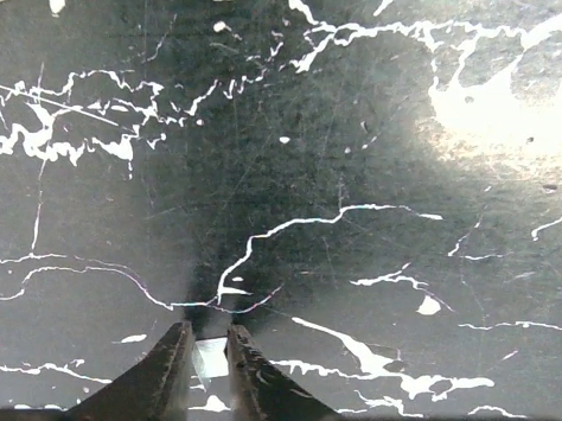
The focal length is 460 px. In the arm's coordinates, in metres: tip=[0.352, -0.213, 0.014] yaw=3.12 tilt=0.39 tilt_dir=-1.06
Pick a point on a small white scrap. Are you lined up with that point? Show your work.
Small white scrap: pixel (56, 4)
Spot straight below the gripper: (211, 327)
Error right in the picture ≈ -0.038 m
Error up in the picture ≈ 0.092 m
Picture right, in the arm's axes = (cos(yaw), sin(yaw)) = (cos(3.12), sin(3.12)) = (-1.000, 0.022)
Picture up, in the arm's axes = (-sin(yaw), cos(yaw)) = (-0.022, -1.000)
Move = error right × picture right + error up × picture up = -0.038 × (-1.000, 0.022) + 0.092 × (-0.022, -1.000) = (0.036, -0.093) m
New position = tip + move = (0.352, -0.213) + (0.036, -0.093) = (0.388, -0.306) m
Distance to move = √(0.036² + (-0.093)²) = 0.100 m
Lined up (within 0.02 m)? 0.100 ≥ 0.02, so no
